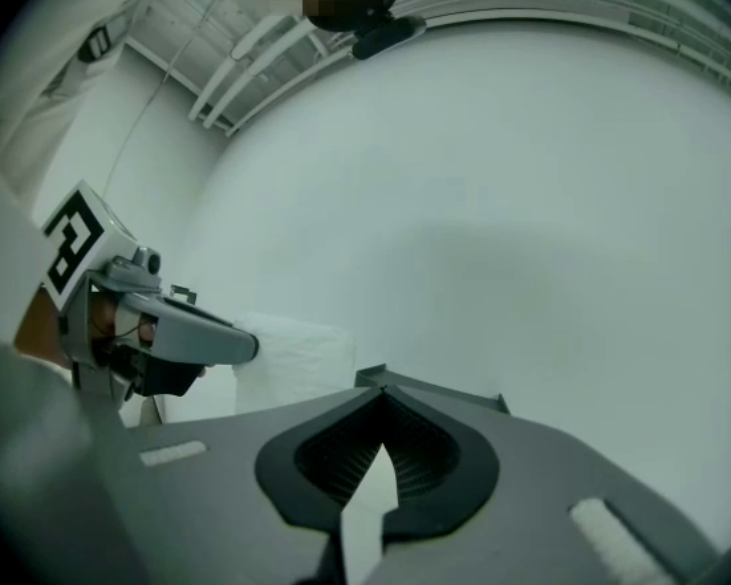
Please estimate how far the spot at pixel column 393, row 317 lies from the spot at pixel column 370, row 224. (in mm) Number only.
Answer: 185
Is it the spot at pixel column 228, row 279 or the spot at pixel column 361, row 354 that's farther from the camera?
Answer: spot at pixel column 228, row 279
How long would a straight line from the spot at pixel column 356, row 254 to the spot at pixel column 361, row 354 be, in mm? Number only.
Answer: 183
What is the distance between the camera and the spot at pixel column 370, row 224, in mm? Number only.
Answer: 374
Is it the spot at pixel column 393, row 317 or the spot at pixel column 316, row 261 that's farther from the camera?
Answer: spot at pixel column 316, row 261
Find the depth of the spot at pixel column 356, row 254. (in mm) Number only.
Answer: 374
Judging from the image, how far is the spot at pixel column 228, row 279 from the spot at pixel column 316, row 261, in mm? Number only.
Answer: 434
